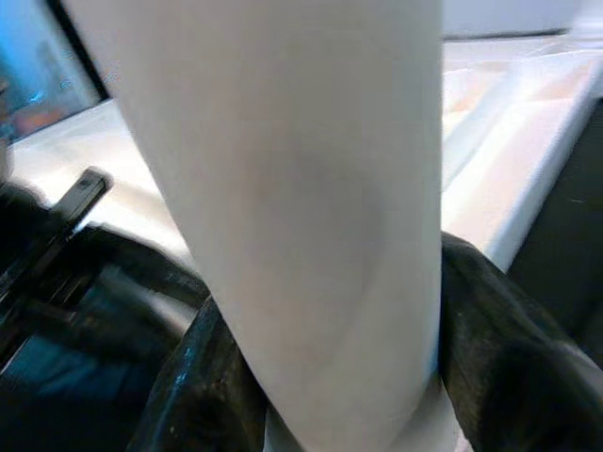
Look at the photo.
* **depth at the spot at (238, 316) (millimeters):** 57
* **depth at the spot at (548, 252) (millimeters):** 204
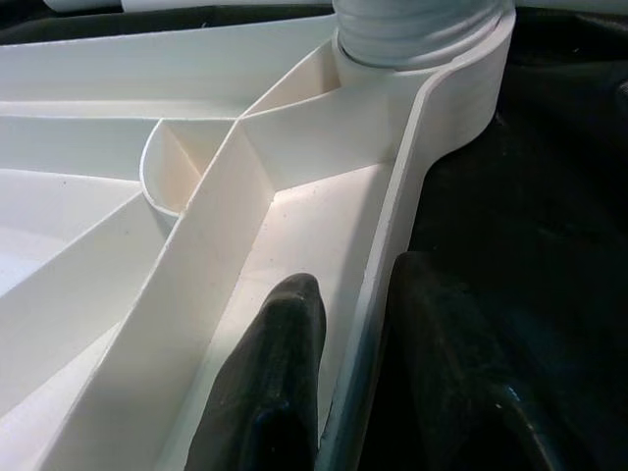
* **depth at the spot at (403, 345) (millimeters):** 81
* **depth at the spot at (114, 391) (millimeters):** 98
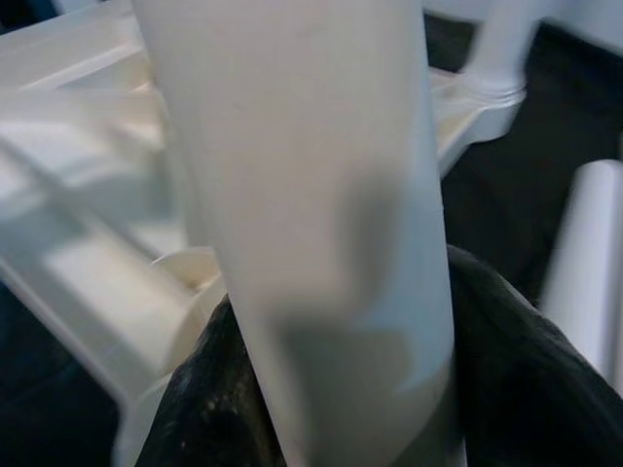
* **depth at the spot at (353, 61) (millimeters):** 53
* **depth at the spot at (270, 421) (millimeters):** 64
